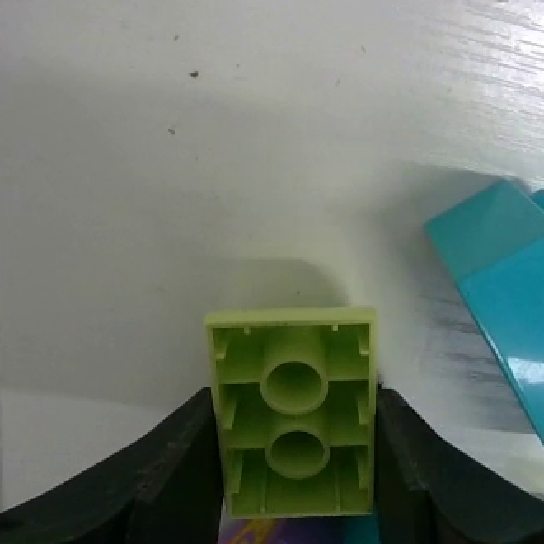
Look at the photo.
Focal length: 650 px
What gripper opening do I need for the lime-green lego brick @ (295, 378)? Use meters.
Around 0.031m, I'd say.
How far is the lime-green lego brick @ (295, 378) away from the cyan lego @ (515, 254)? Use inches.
Somewhere around 1.9in.
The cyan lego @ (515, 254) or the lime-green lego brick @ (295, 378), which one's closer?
Should be the cyan lego.
